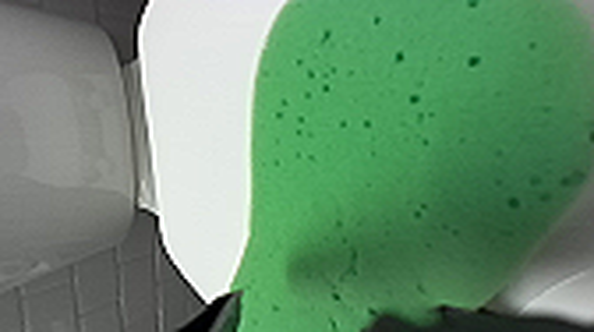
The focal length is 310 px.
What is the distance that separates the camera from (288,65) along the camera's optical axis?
136mm

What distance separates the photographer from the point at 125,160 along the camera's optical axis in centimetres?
44.8

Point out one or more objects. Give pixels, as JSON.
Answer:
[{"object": "sponge", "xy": [415, 160]}, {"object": "white lid", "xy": [199, 132]}]

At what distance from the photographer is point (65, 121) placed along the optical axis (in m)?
0.381

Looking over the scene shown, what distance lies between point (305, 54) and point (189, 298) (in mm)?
807

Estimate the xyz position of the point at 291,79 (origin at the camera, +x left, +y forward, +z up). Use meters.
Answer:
(-0.001, 0.136, 0.039)

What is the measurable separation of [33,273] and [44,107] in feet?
0.778

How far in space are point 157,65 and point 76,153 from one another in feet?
0.601

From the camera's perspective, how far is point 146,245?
688mm

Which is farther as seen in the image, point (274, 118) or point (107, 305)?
point (107, 305)

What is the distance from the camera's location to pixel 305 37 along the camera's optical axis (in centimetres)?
12.8

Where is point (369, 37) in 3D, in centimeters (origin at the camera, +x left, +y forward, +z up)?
(-2.9, 11.2, 4.8)

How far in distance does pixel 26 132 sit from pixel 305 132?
0.380 meters

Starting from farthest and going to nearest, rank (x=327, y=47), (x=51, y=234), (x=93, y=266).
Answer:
(x=93, y=266) > (x=51, y=234) > (x=327, y=47)

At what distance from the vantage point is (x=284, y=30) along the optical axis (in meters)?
0.134

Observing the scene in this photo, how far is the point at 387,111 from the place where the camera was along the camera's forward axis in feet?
0.368

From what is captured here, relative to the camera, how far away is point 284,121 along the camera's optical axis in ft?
0.465

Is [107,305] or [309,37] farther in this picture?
[107,305]
